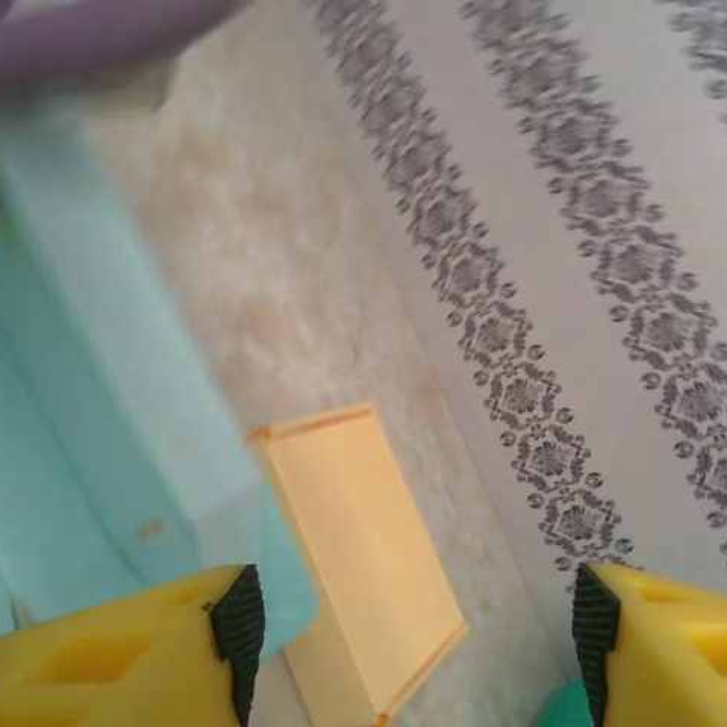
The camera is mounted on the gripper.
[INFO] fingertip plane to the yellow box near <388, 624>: 14.9 cm
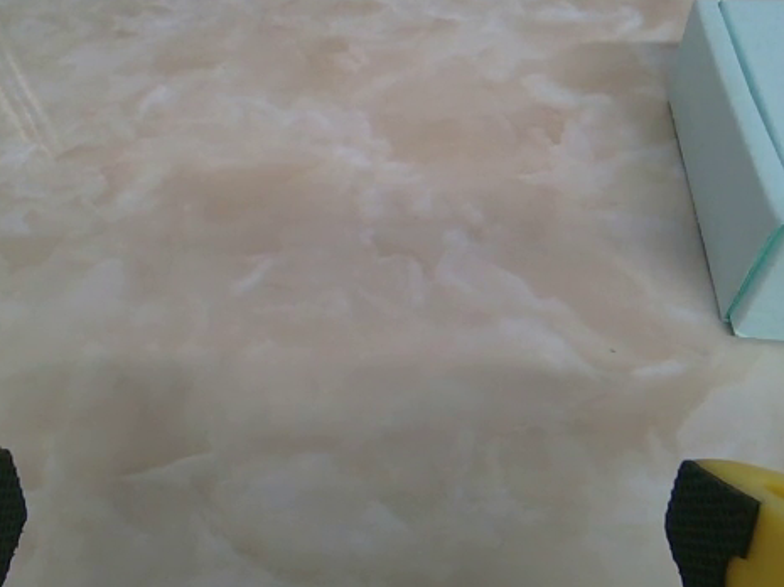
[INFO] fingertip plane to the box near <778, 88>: 11.5 cm
